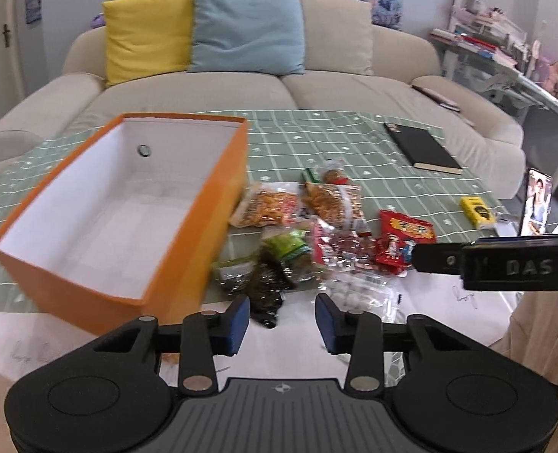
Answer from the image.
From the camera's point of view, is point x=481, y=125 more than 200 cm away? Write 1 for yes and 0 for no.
0
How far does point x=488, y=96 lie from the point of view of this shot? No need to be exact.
Estimated at 136 cm.
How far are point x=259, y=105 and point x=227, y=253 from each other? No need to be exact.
roughly 53 cm
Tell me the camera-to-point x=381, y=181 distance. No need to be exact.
About 50 cm.
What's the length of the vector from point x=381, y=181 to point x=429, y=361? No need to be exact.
It comes to 47 cm.
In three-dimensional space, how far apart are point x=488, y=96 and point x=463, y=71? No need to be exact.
Around 28 cm.
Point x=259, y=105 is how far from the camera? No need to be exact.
Around 74 cm.
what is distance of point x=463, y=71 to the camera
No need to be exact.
It's 129 cm away.
